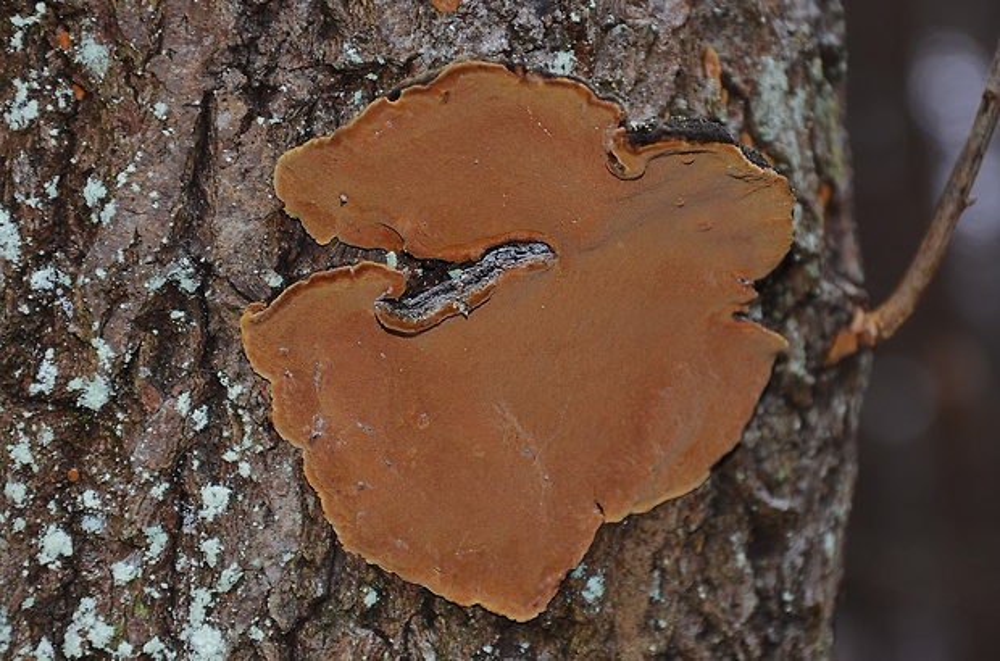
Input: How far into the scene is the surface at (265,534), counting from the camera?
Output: 24.2cm
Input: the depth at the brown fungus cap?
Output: 23.5cm
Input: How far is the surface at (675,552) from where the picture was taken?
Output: 26.0cm
